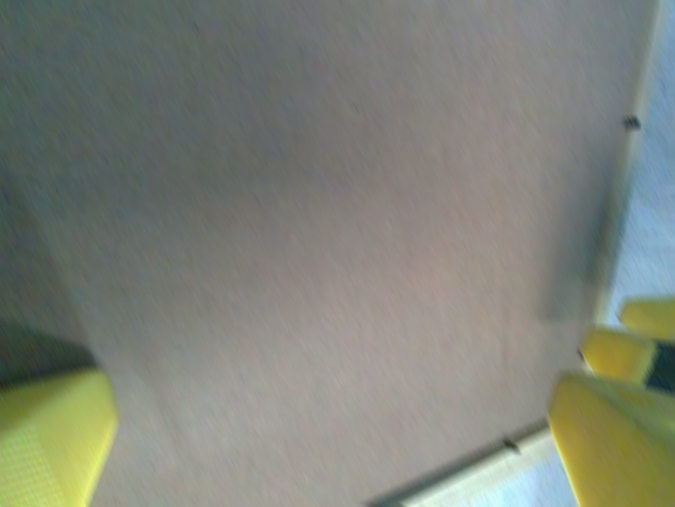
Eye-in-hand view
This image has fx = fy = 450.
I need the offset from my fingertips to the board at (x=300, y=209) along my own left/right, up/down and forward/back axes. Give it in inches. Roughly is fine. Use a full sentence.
Using the gripper's own axes, the move from the fingertips to the board at (x=300, y=209) is 0 inches left, 1 inch up and 2 inches forward.
